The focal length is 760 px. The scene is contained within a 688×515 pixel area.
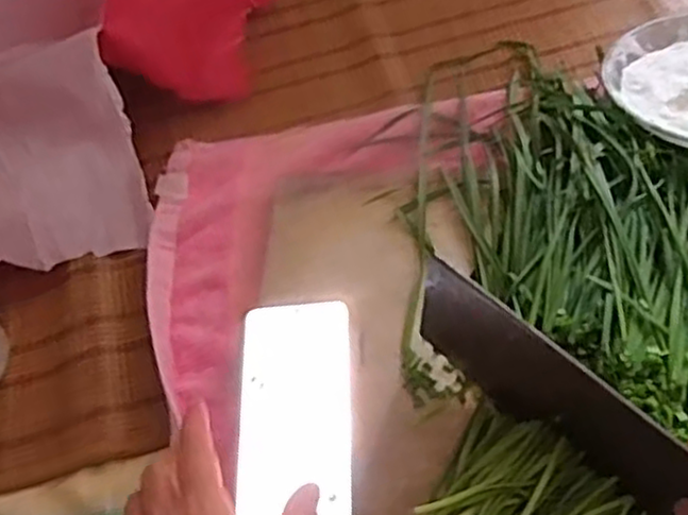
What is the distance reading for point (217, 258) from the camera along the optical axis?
1.895 ft

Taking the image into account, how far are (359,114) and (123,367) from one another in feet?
0.935

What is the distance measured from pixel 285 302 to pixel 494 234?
6.04 inches

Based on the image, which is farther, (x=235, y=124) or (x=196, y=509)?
(x=235, y=124)

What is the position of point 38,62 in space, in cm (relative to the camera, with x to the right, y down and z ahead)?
(-22.5, -14.2, 59.7)

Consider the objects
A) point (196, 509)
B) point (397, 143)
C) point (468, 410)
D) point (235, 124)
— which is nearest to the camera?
point (196, 509)

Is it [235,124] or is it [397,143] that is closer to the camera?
[397,143]

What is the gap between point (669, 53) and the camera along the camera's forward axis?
597 millimetres

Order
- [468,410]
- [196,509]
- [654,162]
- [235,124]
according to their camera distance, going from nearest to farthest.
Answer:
[196,509]
[468,410]
[654,162]
[235,124]

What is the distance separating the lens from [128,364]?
21.14 inches

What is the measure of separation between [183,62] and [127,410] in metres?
0.286

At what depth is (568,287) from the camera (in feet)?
1.530

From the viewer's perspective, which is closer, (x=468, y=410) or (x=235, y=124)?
(x=468, y=410)

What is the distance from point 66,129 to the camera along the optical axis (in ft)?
1.993

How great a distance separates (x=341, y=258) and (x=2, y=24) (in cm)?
33.9

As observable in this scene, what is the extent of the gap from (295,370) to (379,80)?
0.958 ft

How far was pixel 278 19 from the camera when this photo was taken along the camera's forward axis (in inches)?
28.58

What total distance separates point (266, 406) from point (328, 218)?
0.154 meters

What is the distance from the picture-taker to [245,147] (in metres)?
0.643

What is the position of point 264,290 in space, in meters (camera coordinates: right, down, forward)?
(-0.055, 0.026, 0.544)

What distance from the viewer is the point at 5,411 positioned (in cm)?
52.1

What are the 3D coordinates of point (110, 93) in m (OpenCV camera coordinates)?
(-0.179, -0.123, 0.615)

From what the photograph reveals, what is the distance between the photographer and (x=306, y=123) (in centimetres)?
65.4
